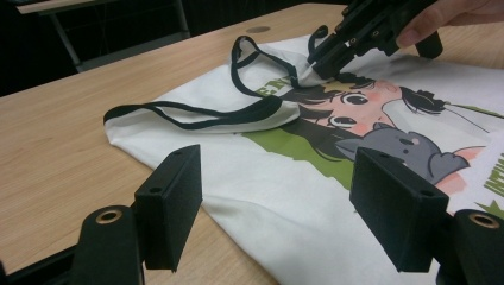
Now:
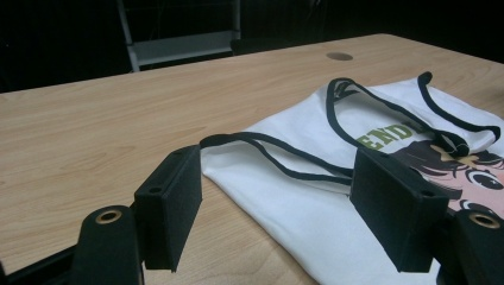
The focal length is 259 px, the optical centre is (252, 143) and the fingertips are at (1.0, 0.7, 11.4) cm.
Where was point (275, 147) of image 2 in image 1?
[175, 110]
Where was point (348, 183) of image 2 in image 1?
[231, 122]
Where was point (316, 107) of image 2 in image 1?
[224, 71]
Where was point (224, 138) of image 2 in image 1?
[126, 109]
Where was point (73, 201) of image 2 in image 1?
out of view
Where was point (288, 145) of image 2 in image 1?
[186, 105]
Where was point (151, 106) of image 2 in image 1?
[72, 103]
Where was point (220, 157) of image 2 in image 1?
[127, 127]
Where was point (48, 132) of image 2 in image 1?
out of view
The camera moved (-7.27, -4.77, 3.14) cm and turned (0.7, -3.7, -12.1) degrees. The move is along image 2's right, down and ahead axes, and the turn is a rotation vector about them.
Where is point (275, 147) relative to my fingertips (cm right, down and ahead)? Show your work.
In image 1: (175, 110)
Lens distortion: small
With the camera's turn undone = (175, 110) rotated by (-0.7, 3.7, 12.1) degrees = (201, 100)
Shift in x = 201 - 275 = -74 px
Pixels from centre = 201 - 252 = -51 px
Depth = (focal length · move right - pixels from centre · move ahead) / shift = (259 · (-7.27) - (-51) · 3.14) / (-74) = (-1882.93 - (-160.14)) / (-74) = -1722.79 / (-74) = 23.3 cm
Right of the camera = (x - centre x) · depth / focal length = (275 - 252) · 23.3 / 259 = 2.1 cm
Down from the camera = (y - centre y) · depth / focal length = (147 - 143) · 23.3 / 259 = 0.4 cm
Offset = (right, down, depth) - fingertips = (2.1, 0.4, 23.3) - (1.0, 0.7, 11.4) = (1.1, -0.3, 11.9) cm
Between the fingers? no
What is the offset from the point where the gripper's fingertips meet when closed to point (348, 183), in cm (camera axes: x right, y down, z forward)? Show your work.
In image 1: (231, 122)
Lens distortion: small
With the camera's turn undone = (231, 122) rotated by (-0.7, 3.7, 12.1) degrees = (252, 123)
Shift in x = 252 - 348 = -96 px
Pixels from centre = 252 - 252 = 0 px
Depth = (focal length · move right - pixels from centre · move ahead) / shift = (259 · (-7.27) - 0 · 3.14) / (-96) = (-1882.93 - 0) / (-96) = -1882.93 / (-96) = 19.6 cm
Right of the camera = (x - centre x) · depth / focal length = (348 - 252) · 19.6 / 259 = 7.3 cm
Down from the camera = (y - centre y) · depth / focal length = (183 - 143) · 19.6 / 259 = 3.0 cm
Offset = (right, down, depth) - fingertips = (7.3, 3.0, 19.6) - (1.0, 0.7, 11.4) = (6.3, 2.3, 8.2) cm
Between the fingers? no
